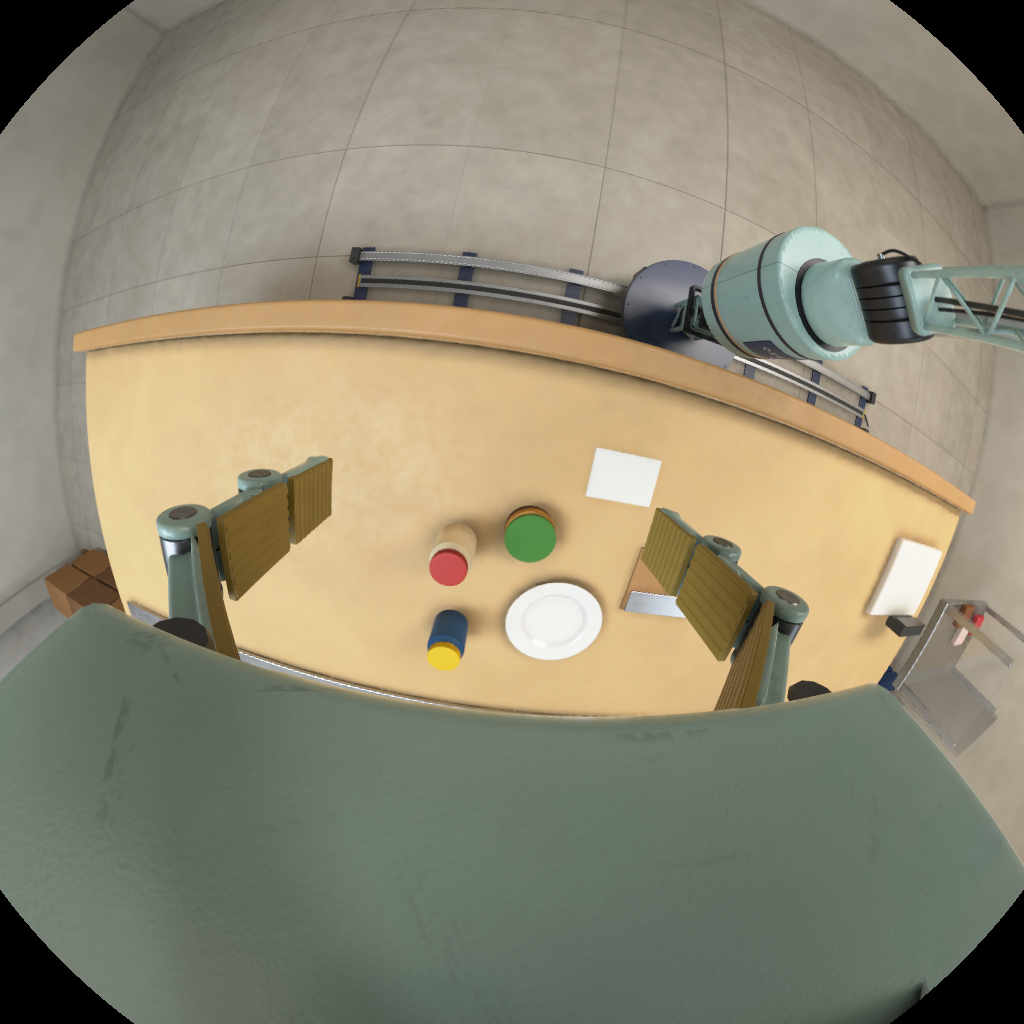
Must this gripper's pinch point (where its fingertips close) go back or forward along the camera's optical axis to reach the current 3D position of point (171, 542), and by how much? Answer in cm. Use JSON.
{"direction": "back", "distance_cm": 11.3}

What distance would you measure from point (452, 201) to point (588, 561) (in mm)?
1545

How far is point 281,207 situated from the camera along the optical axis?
3.898ft

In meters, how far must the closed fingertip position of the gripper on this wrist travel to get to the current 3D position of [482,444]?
0.534

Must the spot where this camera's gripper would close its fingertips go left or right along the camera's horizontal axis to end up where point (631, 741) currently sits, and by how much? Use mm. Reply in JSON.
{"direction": "right", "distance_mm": 21}

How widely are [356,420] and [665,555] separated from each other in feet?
2.206

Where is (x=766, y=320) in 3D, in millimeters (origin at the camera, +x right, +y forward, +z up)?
(519, 594, 391)

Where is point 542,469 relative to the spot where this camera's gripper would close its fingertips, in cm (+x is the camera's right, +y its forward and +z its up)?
(6.9, 53.4, 8.1)

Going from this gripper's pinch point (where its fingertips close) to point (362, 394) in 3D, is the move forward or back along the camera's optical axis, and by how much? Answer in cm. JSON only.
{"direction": "forward", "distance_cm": 48.1}

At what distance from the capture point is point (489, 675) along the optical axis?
916 mm

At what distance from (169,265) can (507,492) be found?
2399 mm

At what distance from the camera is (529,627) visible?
0.855m

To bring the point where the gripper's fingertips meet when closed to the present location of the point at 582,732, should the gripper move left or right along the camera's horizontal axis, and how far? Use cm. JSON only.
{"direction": "right", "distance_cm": 1.6}

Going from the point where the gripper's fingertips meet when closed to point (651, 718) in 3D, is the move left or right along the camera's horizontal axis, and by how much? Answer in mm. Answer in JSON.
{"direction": "right", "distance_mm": 24}

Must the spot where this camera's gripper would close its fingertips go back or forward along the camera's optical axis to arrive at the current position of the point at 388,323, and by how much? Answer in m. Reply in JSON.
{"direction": "forward", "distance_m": 0.381}

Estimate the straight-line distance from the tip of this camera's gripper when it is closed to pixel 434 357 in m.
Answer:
0.556

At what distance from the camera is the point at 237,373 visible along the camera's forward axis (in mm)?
653

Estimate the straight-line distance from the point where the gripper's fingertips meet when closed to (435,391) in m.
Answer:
0.547

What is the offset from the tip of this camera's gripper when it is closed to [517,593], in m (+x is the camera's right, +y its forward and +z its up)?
(0.022, 0.629, -0.180)

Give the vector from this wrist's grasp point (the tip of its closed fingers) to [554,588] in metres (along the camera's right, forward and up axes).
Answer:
(0.101, 0.604, -0.164)
